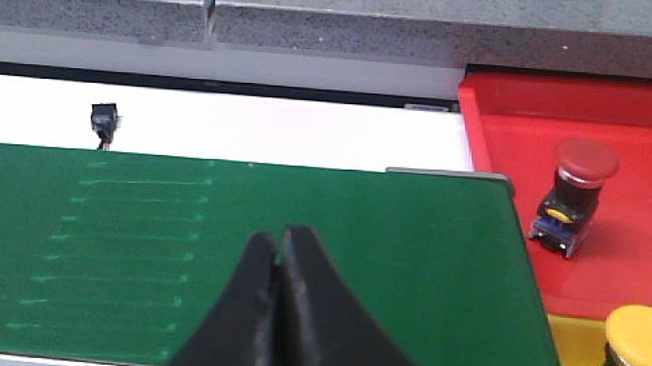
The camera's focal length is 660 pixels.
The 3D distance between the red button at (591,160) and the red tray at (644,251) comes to 94 millimetres.
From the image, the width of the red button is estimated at 35 millimetres.
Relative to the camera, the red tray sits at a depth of 455 millimetres.
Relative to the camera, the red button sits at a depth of 416 millimetres.
